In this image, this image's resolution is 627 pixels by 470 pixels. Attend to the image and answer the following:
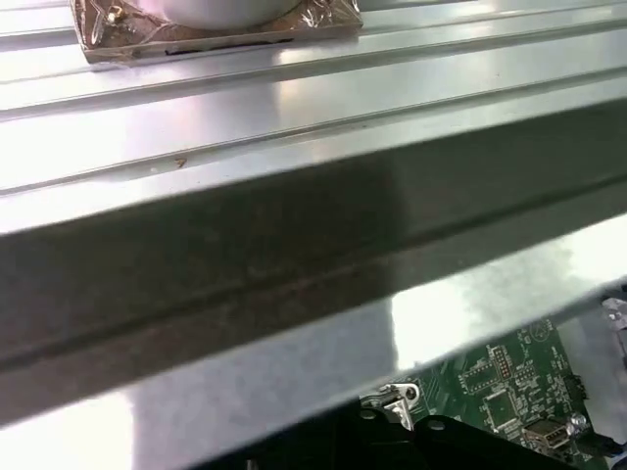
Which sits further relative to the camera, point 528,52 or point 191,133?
point 528,52

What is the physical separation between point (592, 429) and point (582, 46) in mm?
239

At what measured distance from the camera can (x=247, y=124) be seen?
0.685 ft

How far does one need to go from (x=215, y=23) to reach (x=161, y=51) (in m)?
0.03

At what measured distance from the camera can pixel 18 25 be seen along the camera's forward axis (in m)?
0.19

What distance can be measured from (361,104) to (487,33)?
0.359 ft

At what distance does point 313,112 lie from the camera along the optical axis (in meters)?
0.21

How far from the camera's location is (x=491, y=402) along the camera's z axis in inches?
7.76

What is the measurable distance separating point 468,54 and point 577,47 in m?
0.08

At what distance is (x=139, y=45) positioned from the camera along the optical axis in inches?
7.87

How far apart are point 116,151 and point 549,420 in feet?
0.85

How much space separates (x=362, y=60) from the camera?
233 millimetres

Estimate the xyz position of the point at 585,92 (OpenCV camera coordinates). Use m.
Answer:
(0.176, -0.095, 0.247)

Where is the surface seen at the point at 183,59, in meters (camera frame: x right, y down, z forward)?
(-0.070, -0.099, 0.210)

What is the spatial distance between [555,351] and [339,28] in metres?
0.22

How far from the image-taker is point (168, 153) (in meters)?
0.20

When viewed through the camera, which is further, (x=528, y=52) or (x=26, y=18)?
(x=528, y=52)

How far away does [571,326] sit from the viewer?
23.5 cm

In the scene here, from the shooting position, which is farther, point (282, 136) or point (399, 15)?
point (399, 15)

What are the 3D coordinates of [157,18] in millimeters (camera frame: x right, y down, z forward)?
(-82, -118, 204)

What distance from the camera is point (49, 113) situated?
18.8cm
